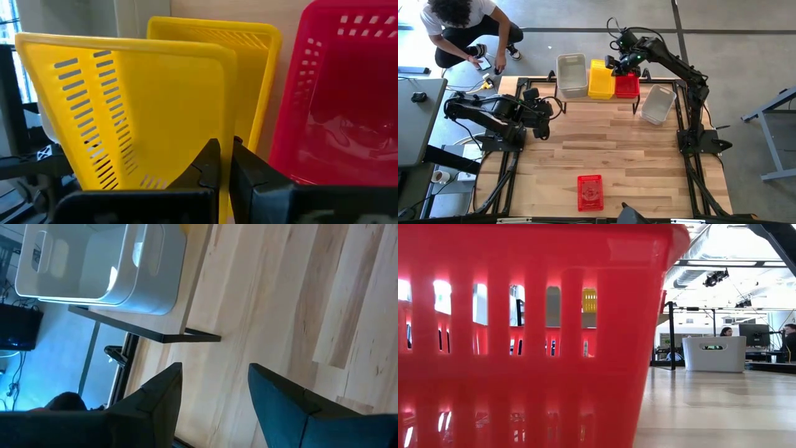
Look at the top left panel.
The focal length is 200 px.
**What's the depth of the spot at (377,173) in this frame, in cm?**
I'd say 16.2 cm.

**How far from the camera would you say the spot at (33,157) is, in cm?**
It's roughly 50.7 cm from the lens.

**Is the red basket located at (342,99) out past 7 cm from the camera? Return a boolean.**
True

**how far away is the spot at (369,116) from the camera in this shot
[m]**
0.159 m or so.

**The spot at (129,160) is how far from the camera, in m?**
Its depth is about 0.180 m.

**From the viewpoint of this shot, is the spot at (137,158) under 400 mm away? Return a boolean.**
True

